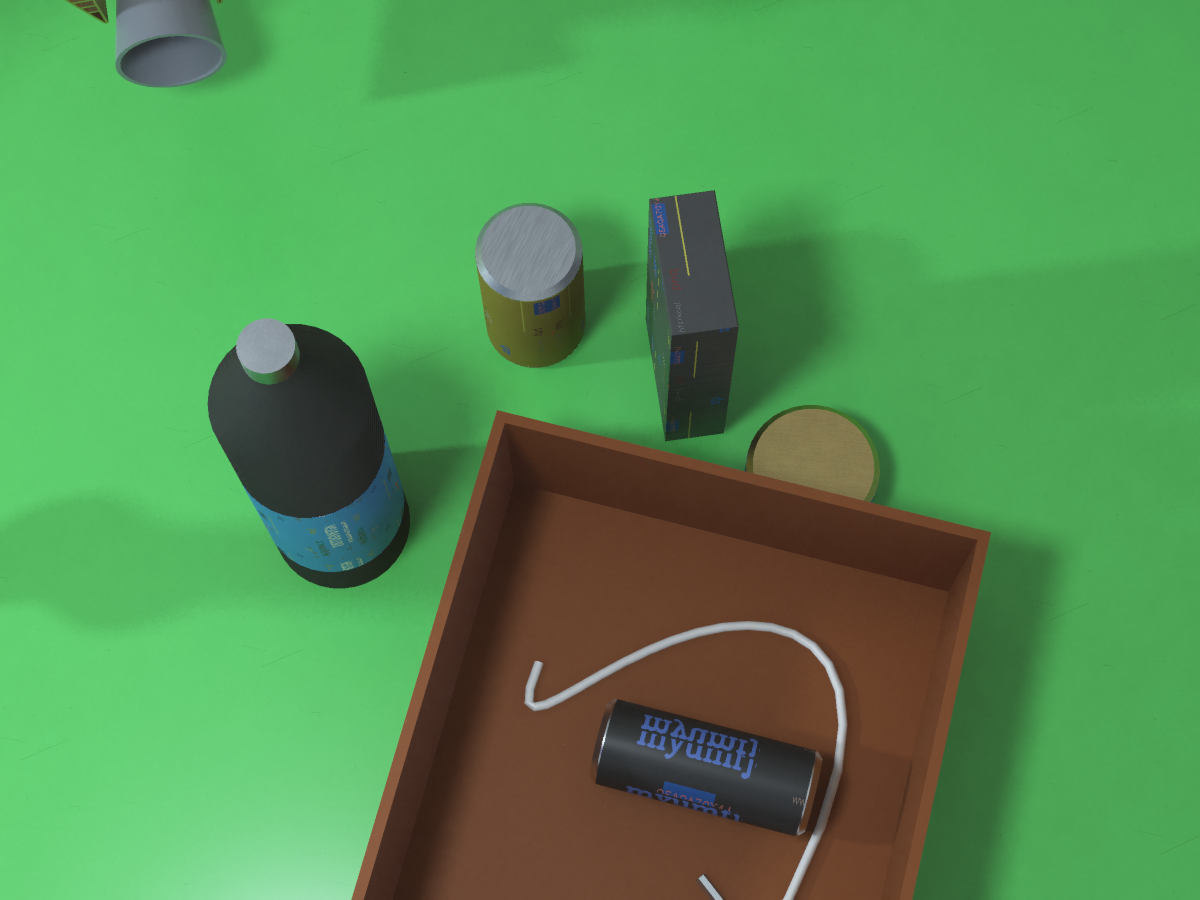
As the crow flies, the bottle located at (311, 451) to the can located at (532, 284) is 0.7 feet.
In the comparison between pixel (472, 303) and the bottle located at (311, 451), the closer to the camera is the bottle located at (311, 451).
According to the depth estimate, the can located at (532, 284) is 4.2 feet from the camera.
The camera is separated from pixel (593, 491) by 4.4 feet.
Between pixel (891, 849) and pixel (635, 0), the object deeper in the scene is pixel (635, 0).
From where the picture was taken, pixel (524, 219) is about 4.3 feet away.
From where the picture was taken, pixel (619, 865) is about 4.2 feet away.
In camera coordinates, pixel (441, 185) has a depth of 4.7 feet.
